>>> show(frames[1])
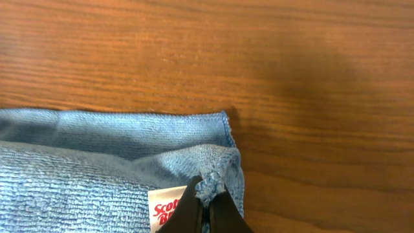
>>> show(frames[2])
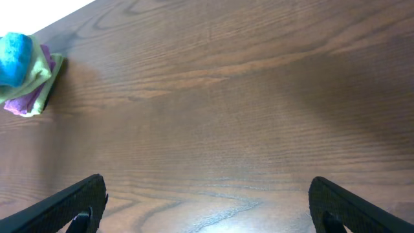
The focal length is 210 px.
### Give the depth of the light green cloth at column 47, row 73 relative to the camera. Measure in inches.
19.7 inches from the camera.

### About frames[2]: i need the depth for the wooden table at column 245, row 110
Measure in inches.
Roughly 11.9 inches.

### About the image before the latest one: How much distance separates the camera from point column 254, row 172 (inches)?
The depth is 5.8 inches.

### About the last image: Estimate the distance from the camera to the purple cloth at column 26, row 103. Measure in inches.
Around 20.3 inches.

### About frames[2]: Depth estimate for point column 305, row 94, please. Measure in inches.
Somewhere near 10.7 inches.

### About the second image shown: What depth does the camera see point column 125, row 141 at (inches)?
About 15.1 inches from the camera.

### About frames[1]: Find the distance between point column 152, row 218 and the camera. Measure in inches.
I'd estimate 4.2 inches.

